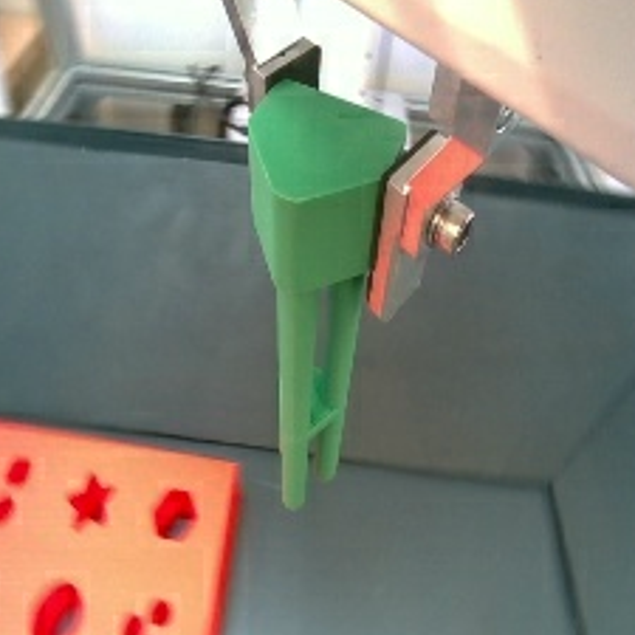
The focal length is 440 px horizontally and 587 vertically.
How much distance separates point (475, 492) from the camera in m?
0.444

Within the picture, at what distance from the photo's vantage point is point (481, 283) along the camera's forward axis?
421mm

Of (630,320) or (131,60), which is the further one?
(131,60)

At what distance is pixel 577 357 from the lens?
42.8 centimetres

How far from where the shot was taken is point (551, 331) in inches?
16.74

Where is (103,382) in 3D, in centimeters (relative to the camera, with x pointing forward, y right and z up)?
(43.8, -21.6, -4.9)

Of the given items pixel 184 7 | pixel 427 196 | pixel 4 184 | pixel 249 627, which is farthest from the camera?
pixel 184 7

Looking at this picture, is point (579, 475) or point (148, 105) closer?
point (579, 475)

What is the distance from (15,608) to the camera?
31.6 centimetres

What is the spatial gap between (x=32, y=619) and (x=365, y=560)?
10.54 inches

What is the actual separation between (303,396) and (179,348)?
0.299 metres

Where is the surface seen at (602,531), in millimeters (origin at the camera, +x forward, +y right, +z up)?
(397, 256, -145)

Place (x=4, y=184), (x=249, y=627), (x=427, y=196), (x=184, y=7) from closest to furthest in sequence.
(x=427, y=196)
(x=249, y=627)
(x=4, y=184)
(x=184, y=7)

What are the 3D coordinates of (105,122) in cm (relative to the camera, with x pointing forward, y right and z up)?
(80.2, -38.9, 26.9)

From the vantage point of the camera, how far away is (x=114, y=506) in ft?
1.176

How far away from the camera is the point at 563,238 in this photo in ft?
1.360

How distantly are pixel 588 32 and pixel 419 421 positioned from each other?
1.303 feet

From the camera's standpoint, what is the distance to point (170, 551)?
345 mm

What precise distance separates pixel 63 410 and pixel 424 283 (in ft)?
1.229

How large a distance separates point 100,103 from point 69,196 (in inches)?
19.88

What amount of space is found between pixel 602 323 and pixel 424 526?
0.223 m

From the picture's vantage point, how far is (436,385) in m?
0.434

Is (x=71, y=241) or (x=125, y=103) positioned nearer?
(x=71, y=241)
